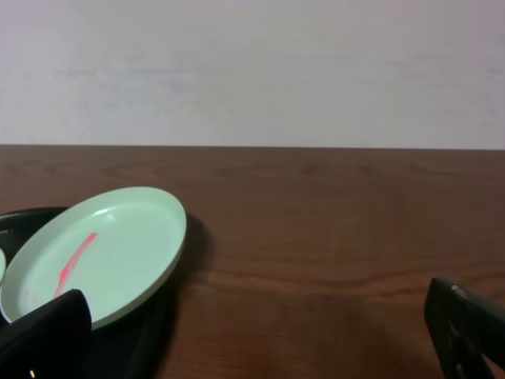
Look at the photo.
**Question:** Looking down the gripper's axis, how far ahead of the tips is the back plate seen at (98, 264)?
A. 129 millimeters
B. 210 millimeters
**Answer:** B.

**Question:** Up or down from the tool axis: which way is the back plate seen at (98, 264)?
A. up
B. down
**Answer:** B.

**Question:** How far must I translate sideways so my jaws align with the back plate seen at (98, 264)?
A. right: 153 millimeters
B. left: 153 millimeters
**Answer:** B.

